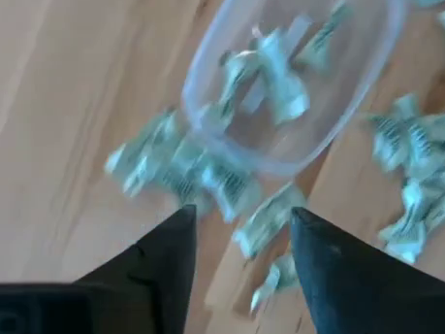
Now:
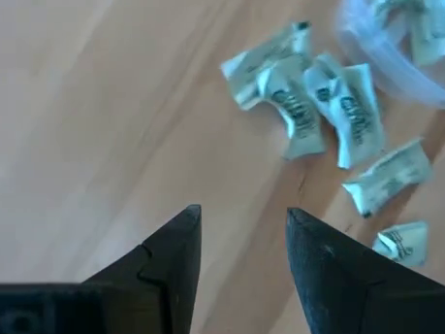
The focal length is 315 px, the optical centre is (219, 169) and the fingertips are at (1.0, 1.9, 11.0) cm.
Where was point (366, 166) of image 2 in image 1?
[250, 213]
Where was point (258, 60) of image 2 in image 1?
[136, 150]
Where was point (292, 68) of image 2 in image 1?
[165, 150]
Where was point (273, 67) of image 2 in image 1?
[149, 155]
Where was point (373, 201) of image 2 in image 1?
[257, 244]
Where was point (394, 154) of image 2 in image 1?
[271, 200]
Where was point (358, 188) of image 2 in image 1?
[243, 236]
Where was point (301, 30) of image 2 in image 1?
[169, 116]
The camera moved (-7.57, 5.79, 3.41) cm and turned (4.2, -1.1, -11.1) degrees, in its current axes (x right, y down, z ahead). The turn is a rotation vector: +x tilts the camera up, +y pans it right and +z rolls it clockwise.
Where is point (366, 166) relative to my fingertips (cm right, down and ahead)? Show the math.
Same point in image 1: (250, 213)
Lens distortion: small
Without the rotation = (250, 213) rotated by (-4.2, 1.1, 11.1) degrees = (245, 243)
Parallax in x = 245 - 366 = -121 px
Pixels from centre = 245 - 219 = 26 px
Depth = (focal length × move right - pixels from centre × move ahead) / parallax = (315 × (-7.57) - 26 × 3.41) / (-121) = (-2384.55 - 88.66) / (-121) = -2473.21 / (-121) = 20.4 cm
Right of the camera = (x - centre x) × depth / focal length = (366 - 219) × 20.4 / 315 = 9.5 cm
Down from the camera = (y - centre y) × depth / focal length = (166 - 169) × 20.4 / 315 = -0.2 cm
Offset = (right, down, depth) - fingertips = (9.5, -0.2, 20.4) - (1.0, 1.9, 11.0) = (8.5, -2.1, 9.4) cm
If I closed now, would that point be between the fingertips? no
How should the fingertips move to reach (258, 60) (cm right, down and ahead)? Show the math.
Same point in image 1: (136, 150)
Lens distortion: small
Without the rotation = (136, 150) rotated by (-4.2, 1.1, 11.1) degrees = (146, 158)
Parallax in x = 146 - 258 = -112 px
Pixels from centre = 146 - 219 = -73 px
Depth = (focal length × move right - pixels from centre × move ahead) / parallax = (315 × (-7.57) - (-73) × 3.41) / (-112) = (-2384.55 - (-248.93)) / (-112) = -2135.62 / (-112) = 19.1 cm
Right of the camera = (x - centre x) × depth / focal length = (258 - 219) × 19.1 / 315 = 2.4 cm
Down from the camera = (y - centre y) × depth / focal length = (60 - 169) × 19.1 / 315 = -6.6 cm
Offset = (right, down, depth) - fingertips = (2.4, -6.6, 19.1) - (1.0, 1.9, 11.0) = (1.4, -8.5, 8.1) cm
If I closed now, would that point be between the fingertips? no
